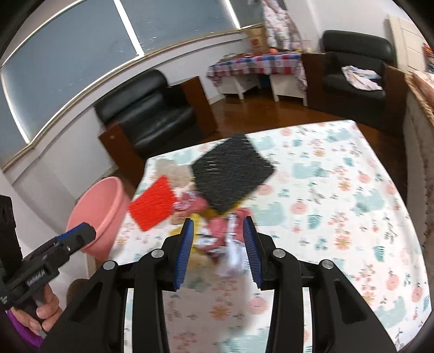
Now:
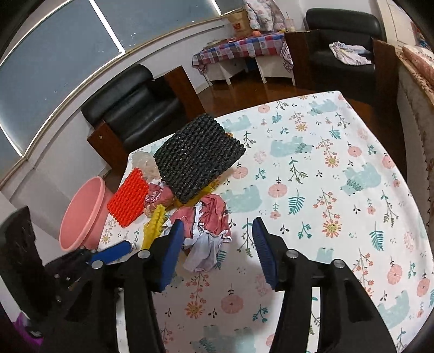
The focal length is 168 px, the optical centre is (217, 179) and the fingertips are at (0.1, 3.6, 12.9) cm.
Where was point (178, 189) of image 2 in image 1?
[214, 201]
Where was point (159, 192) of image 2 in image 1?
[190, 202]
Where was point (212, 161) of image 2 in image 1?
[245, 178]
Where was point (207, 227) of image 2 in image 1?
[238, 236]
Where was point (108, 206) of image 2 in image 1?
[129, 209]
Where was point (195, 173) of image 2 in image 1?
[229, 187]
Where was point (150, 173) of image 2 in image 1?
[174, 182]
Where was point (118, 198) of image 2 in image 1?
[141, 202]
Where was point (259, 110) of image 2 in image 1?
[281, 132]
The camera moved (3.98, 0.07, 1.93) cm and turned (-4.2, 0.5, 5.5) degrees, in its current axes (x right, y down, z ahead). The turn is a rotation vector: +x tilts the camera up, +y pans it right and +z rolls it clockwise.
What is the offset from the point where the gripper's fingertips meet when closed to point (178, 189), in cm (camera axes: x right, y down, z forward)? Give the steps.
Same point in image 1: (214, 201)
Lens distortion: small
Without the rotation = (214, 201) rotated by (4.2, -0.5, -5.5) degrees = (214, 189)
Parallax in x = 214 - 178 = 36 px
Pixels from centre = 214 - 217 = -3 px
Depth = (focal length * move right - pixels from centre * move ahead) / parallax = (168 * 3.98 - (-3) * 1.93) / 36 = (668.64 - (-5.79)) / 36 = 674.43 / 36 = 18.7 cm
Right of the camera: about -4.5 cm
Down from the camera: about 1.2 cm
From the fingertips = (right, down, depth) - fingertips = (-4.5, 1.2, 18.7) - (0.1, 3.6, 12.9) = (-4.6, -2.4, 5.8) cm
Would the fingertips close on that exact spot? no
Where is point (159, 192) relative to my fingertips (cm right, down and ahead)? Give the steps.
Same point in image 1: (190, 202)
Lens distortion: too large to triangulate
Estimated depth: about 21.4 cm
Right of the camera: about -7.8 cm
Down from the camera: about 1.9 cm
From the fingertips = (right, down, depth) - fingertips = (-7.8, 1.9, 21.4) - (0.1, 3.6, 12.9) = (-7.9, -1.7, 8.5) cm
Would the fingertips close on that exact spot? no
